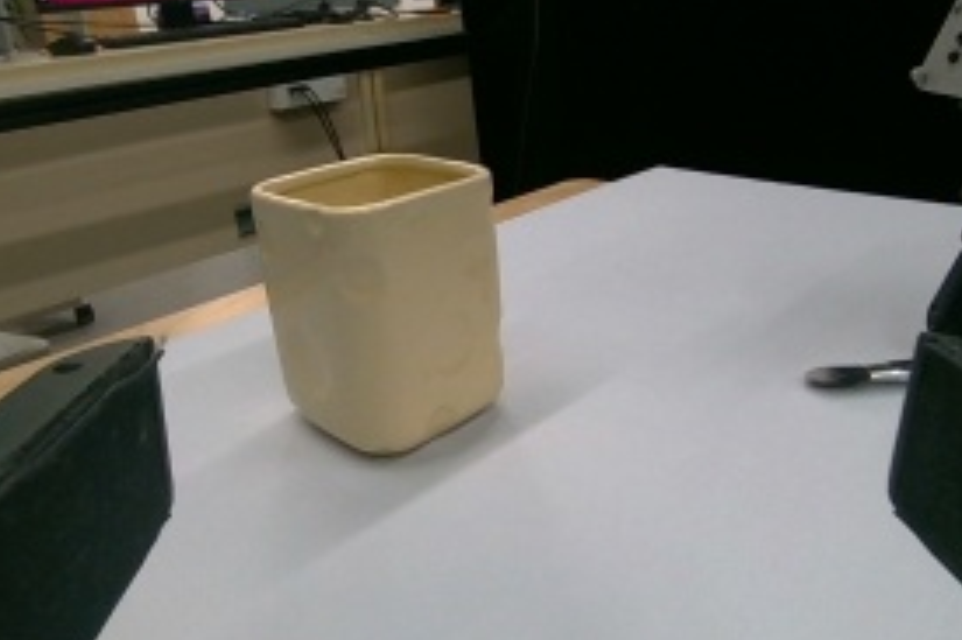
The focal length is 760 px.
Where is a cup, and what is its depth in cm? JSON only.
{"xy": [383, 309], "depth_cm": 28.5}
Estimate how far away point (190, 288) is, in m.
2.25
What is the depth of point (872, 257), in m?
0.48
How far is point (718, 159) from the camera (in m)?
1.36
